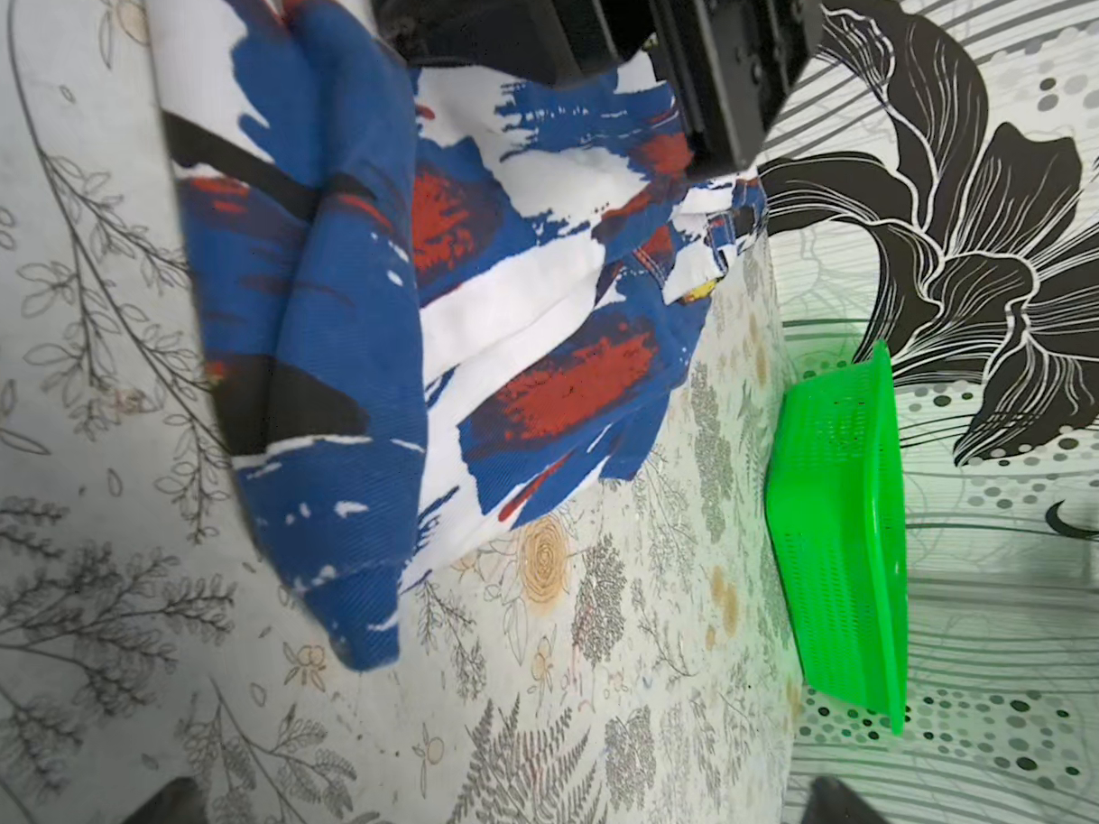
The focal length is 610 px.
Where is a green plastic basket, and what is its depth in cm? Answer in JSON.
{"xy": [833, 485], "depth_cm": 55.3}
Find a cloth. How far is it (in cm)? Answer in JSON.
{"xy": [460, 248], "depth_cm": 19.5}
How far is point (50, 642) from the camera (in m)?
0.123
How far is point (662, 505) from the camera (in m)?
0.388
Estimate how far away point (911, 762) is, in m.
0.681
